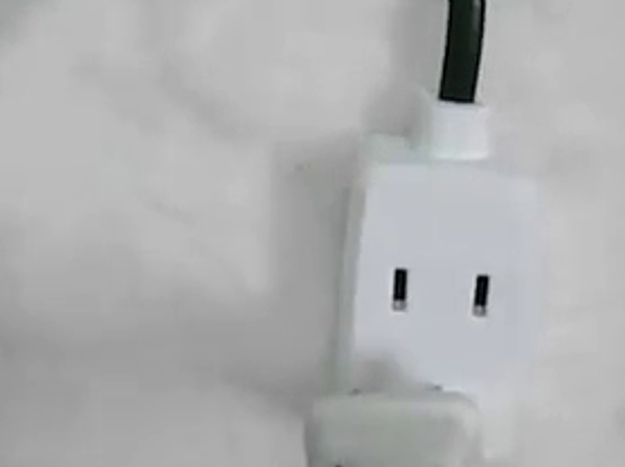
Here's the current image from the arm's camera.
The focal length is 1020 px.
Query: Is the small white plug at (392, 443) or the spot at (392, 120) the nearer one?
Result: small white plug at (392, 443)
Query: Say which is more distant from the camera: the spot at (70, 452) or the spot at (479, 68).
Result: spot at (70, 452)
Query: What distance is the white outlet block at (437, 254) from the camera at? (Unit: cm)
Result: 16.6
Query: What distance is the spot at (365, 385) from the camera at? (Unit: cm)
Result: 17.1
Query: What's the camera's distance to the spot at (250, 221)? (Unit: cm)
Result: 17.0
Query: distance camera the spot at (583, 351)
(Unit: cm)
Result: 17.5
Query: what depth is the spot at (491, 203) at
(Unit: cm)
Result: 16.4
